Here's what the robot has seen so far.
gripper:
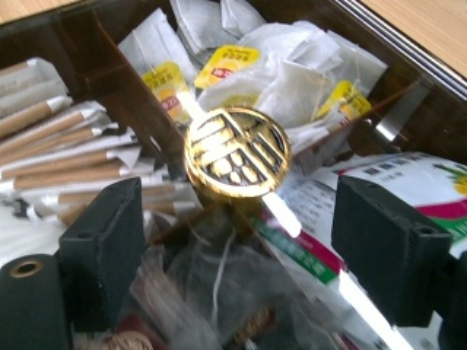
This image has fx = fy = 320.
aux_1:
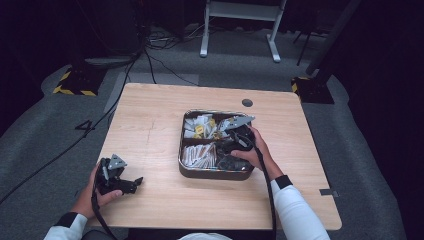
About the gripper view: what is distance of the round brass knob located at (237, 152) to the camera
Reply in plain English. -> The camera depth at the round brass knob located at (237, 152) is 96 millimetres.
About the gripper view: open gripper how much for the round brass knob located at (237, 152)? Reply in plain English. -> For the round brass knob located at (237, 152), the width is 33 millimetres.
